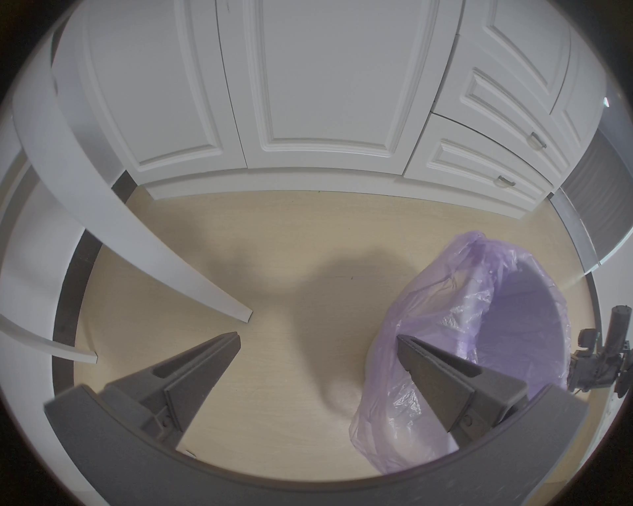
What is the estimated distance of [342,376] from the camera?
0.259m

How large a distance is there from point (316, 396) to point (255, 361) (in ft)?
0.402

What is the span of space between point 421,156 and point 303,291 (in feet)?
1.411

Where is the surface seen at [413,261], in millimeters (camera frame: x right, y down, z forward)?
(236, 19, 381)

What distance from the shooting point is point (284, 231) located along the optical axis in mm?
403

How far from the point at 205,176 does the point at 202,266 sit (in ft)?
0.838

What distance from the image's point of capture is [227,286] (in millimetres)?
330

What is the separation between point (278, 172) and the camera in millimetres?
415

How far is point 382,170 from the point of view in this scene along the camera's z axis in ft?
1.311

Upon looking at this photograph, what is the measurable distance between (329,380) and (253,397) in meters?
0.139

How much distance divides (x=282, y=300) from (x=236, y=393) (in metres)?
0.196

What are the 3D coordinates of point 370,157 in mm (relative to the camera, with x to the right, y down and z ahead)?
(131, -231, 368)

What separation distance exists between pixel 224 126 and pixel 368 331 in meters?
0.515

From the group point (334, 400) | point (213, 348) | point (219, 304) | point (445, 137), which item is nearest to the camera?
point (213, 348)

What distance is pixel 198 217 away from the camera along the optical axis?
41.5 cm

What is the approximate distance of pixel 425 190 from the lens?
45.7 cm

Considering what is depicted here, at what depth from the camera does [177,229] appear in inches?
15.47

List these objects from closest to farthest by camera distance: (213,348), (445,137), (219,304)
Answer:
(213,348) < (219,304) < (445,137)

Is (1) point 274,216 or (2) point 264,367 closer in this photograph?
(2) point 264,367

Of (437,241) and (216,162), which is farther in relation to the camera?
(437,241)

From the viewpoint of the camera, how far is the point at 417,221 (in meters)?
0.446

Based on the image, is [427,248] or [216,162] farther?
[427,248]

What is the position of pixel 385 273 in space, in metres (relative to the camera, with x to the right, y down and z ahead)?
(0.153, 0.045, 0.362)
